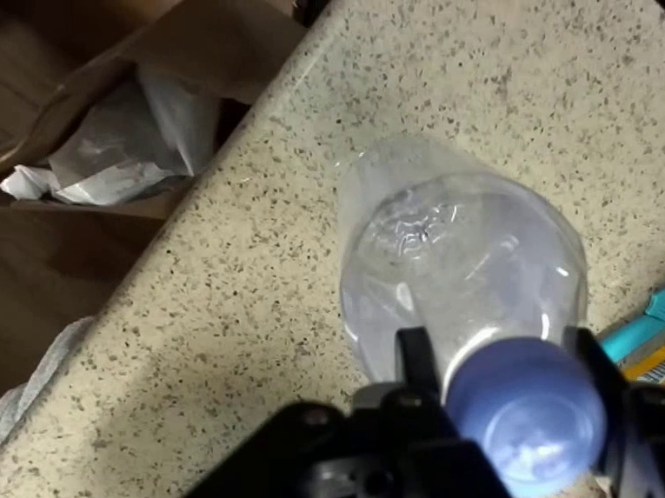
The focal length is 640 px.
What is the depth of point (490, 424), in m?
0.137
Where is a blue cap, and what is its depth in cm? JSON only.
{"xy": [532, 427], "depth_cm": 13.7}
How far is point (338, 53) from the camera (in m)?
0.387
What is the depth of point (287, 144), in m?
0.390
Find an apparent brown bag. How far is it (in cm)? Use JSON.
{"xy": [232, 52], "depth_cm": 74.6}
